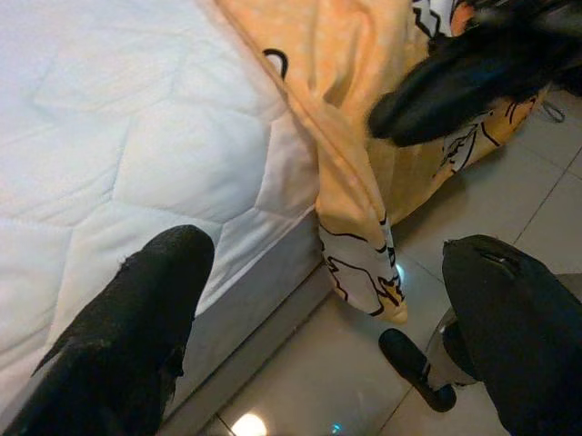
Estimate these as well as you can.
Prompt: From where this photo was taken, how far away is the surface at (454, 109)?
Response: 17 centimeters.

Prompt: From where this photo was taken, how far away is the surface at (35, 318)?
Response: 26 centimeters.

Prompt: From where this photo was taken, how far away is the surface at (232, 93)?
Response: 35 centimeters.

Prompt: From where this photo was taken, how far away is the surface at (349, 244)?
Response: 42 centimeters.

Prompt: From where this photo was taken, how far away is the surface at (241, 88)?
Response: 35 centimeters.

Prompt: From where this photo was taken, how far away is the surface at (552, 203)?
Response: 97 centimeters.

